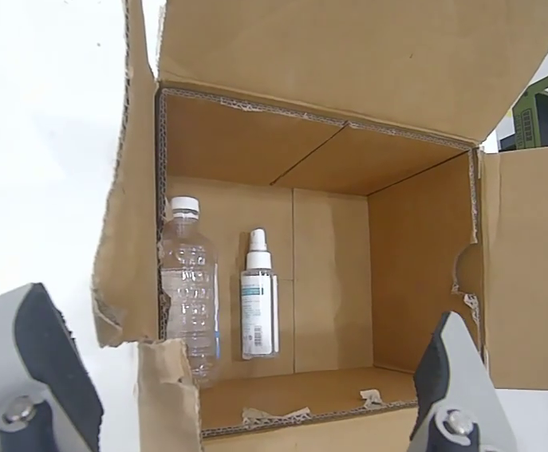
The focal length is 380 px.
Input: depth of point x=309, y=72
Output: 0.293 m
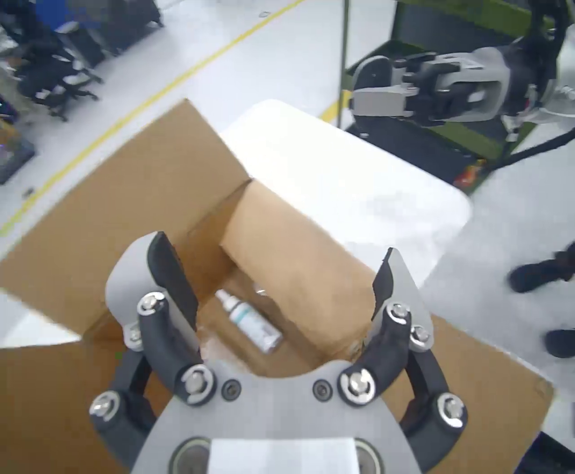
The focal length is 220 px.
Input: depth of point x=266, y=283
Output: 0.308 m
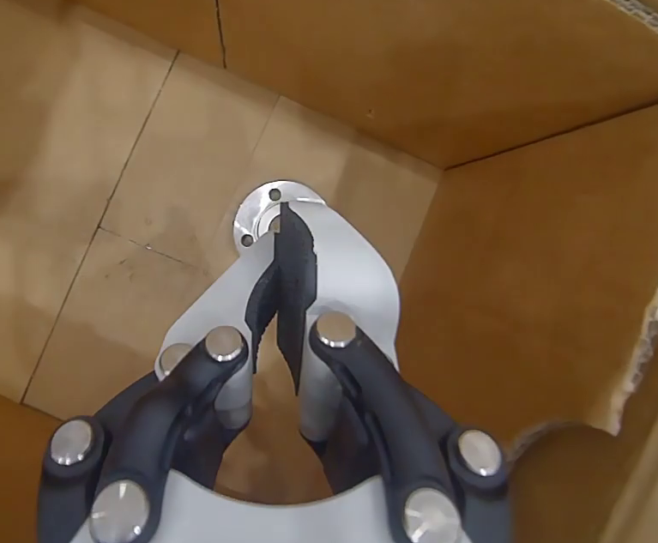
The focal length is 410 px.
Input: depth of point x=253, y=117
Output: 0.230 m
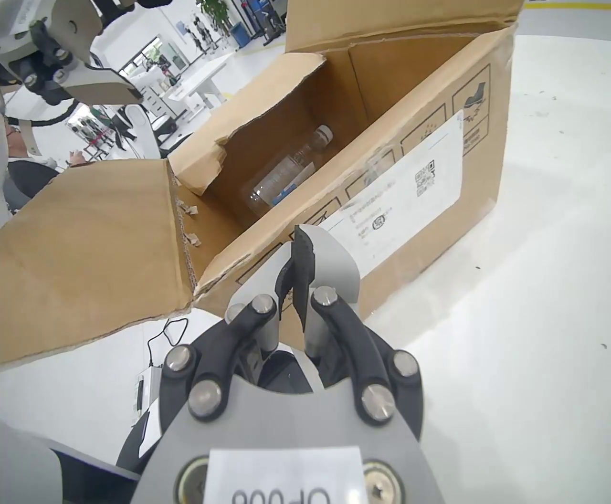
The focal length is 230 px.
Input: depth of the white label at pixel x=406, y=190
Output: 0.150 m
